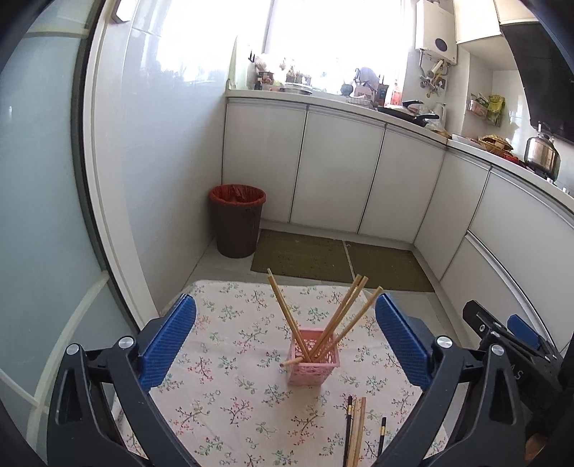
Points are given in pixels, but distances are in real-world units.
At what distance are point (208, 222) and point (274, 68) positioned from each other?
1198 mm

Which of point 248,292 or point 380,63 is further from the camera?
point 380,63

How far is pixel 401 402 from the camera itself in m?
0.308

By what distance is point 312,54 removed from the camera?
1.245 meters

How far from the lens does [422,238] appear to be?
1169 millimetres

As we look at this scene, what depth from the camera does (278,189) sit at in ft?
3.794

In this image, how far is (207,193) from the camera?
3.216ft

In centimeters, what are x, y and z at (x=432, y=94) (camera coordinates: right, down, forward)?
(114.0, -109.9, 118.9)

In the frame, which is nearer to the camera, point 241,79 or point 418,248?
point 241,79

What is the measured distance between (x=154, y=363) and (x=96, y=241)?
294 mm

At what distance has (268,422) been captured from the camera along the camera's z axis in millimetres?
274

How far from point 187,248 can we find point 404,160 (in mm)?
1140

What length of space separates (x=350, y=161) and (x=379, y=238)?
52.2 cm

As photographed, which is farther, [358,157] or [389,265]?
[389,265]

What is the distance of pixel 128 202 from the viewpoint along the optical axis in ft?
1.430

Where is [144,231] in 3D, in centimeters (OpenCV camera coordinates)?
(-40.0, -0.9, 53.1)

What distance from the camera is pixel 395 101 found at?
1297mm

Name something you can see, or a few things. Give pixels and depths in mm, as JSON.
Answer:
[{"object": "pink lattice holder", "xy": [315, 356], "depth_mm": 349}, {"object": "flowered tablecloth", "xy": [230, 402], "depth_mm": 297}, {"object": "brown bin", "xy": [237, 223], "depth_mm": 952}]
